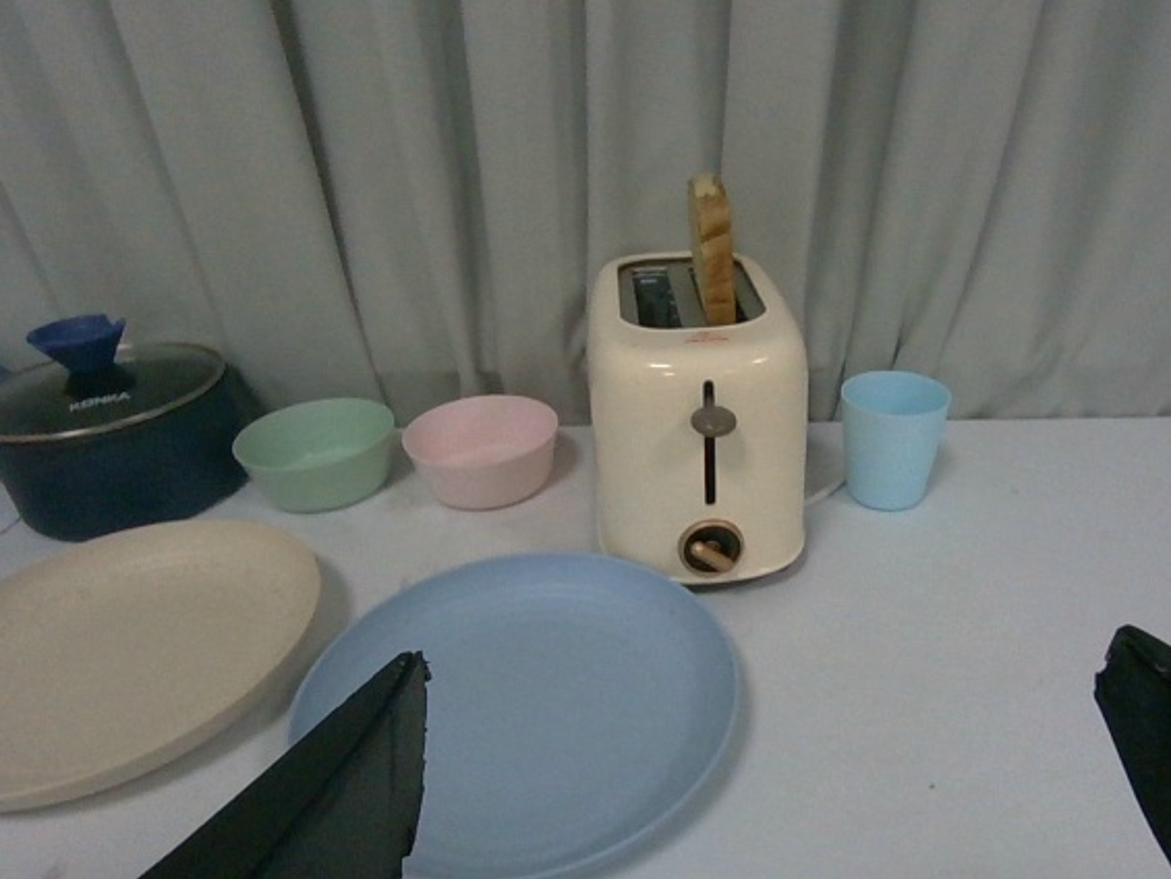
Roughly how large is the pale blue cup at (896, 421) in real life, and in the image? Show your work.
True size ≈ 10.2 cm
Endpoints: (896, 372), (896, 508)
Size in the image = 508 - 372 = 136 px
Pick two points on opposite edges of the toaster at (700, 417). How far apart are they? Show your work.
True size ≈ 12.5 cm
Endpoints: (593, 423), (806, 412)
Size in the image = sqrt((806 - 593)^2 + (423 - 412)^2) = 213 px
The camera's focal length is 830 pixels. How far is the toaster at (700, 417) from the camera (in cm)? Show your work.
Depth = focal length * true size / size in the image = 830 * 12.5 / 213 = 48.7 cm
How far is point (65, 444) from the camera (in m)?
0.55
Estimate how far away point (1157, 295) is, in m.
0.65
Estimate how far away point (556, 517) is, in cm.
60.6
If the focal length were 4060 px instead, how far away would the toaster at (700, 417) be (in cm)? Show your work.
Depth = focal length * true size / size in the image = 4060 * 12.5 / 213 = 238.3 cm
